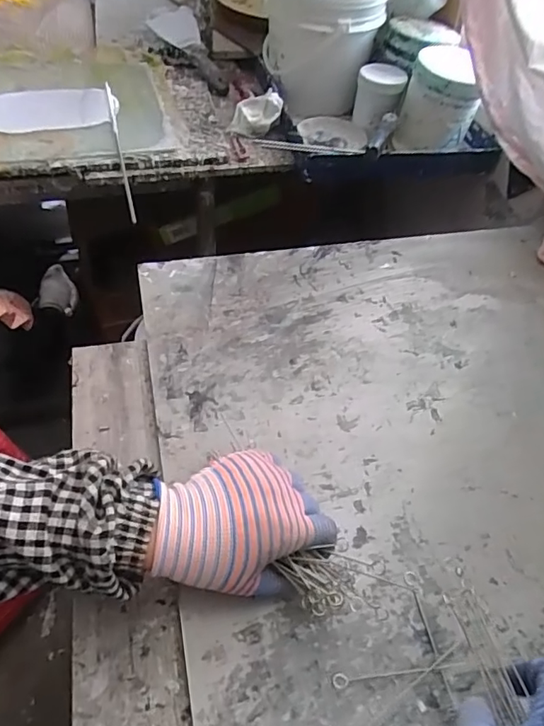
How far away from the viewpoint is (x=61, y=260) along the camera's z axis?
1452 millimetres

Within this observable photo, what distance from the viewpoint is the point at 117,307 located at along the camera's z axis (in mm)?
1052

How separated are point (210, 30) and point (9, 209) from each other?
2.589 feet

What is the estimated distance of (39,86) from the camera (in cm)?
83.6

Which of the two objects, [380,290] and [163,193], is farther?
[163,193]

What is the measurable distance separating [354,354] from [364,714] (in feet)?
1.04

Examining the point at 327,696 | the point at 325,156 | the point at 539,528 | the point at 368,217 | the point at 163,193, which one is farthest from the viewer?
the point at 368,217

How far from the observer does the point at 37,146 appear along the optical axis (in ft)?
2.40

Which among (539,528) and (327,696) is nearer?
(327,696)

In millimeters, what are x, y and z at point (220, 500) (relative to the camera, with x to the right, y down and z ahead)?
(-37, 98, 365)

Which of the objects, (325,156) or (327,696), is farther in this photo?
(325,156)

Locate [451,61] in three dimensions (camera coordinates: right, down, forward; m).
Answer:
(0.255, -0.428, 0.728)

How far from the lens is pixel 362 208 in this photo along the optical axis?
986 mm

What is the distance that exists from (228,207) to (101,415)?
1.952 feet

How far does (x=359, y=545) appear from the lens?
0.43m

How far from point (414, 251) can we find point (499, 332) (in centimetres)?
15.1

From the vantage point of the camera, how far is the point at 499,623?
1.293ft

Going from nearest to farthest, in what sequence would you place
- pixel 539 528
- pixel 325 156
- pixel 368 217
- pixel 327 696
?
1. pixel 327 696
2. pixel 539 528
3. pixel 325 156
4. pixel 368 217

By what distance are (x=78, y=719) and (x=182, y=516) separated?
15.5 cm

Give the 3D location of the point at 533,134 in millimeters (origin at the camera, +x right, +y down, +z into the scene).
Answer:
(315, -276, 620)

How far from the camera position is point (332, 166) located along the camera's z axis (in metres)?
0.75

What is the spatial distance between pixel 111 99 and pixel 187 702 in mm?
832

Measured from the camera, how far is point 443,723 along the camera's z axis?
35.4cm
